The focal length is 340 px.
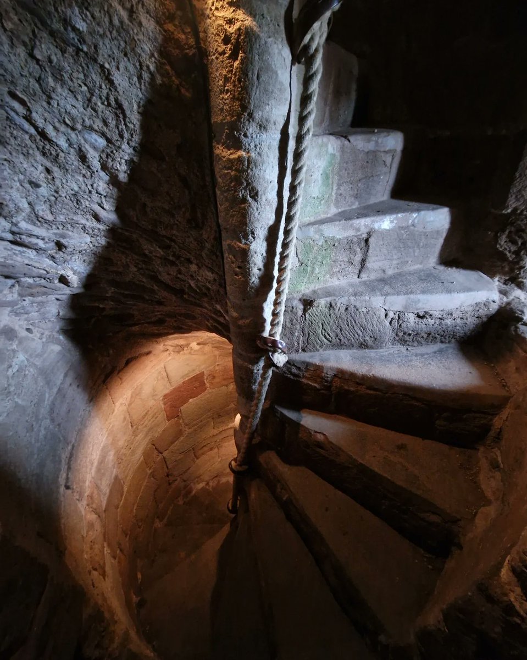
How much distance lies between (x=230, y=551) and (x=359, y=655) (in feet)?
2.68

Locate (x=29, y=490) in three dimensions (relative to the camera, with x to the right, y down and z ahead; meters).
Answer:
(-0.73, 0.50, 1.06)

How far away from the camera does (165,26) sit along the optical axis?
2.55 feet

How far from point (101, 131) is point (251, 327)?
2.29 feet

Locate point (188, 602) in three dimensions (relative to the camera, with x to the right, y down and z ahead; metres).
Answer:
(-0.36, 1.33, 1.65)

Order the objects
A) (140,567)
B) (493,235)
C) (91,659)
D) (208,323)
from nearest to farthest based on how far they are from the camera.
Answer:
(91,659), (493,235), (208,323), (140,567)

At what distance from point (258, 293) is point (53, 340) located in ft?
2.79

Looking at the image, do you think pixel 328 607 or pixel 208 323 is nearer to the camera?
pixel 328 607

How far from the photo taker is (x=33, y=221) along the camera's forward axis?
3.17ft

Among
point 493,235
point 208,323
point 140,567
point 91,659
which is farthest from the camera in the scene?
point 140,567

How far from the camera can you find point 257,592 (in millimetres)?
1377

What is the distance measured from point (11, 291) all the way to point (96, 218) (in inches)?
15.1

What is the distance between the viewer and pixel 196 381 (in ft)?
8.86

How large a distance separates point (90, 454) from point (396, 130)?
1996mm

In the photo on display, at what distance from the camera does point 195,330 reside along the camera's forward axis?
6.82 ft

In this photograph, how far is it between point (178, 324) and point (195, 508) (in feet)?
6.56

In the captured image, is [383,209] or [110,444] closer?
[383,209]

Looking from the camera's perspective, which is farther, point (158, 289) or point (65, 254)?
point (158, 289)

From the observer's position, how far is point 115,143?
0.90m

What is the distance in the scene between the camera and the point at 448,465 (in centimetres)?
110

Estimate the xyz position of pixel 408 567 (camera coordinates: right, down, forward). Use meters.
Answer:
(0.44, 0.73, 1.04)

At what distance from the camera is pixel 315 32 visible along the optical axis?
74 centimetres

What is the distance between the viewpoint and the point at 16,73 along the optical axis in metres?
0.72
